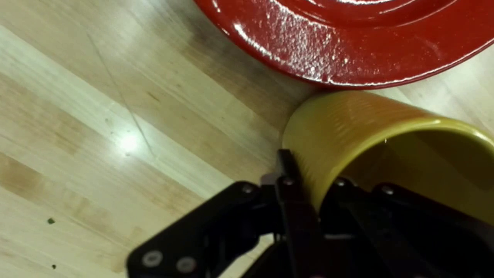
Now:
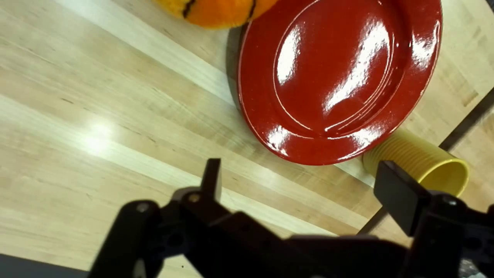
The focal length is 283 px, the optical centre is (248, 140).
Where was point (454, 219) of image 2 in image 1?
on the gripper
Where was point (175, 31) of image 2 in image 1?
out of view
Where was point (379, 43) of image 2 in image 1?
out of view
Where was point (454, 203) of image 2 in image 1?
on the gripper
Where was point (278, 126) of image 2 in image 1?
out of view
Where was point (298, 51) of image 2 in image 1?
out of view
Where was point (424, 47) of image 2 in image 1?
out of view
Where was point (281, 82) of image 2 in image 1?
out of view
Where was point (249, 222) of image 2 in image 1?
on the gripper
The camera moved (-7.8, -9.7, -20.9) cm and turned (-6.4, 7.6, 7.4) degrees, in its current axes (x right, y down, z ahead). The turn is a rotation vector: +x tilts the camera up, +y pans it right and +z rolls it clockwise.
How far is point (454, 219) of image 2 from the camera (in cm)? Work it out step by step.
In image 1: it moves with the camera, so can't triangulate
Depth by eye ≈ 10.1 cm
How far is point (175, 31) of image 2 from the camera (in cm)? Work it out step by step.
In image 1: out of view, so can't triangulate
Depth by eye ≈ 28.6 cm
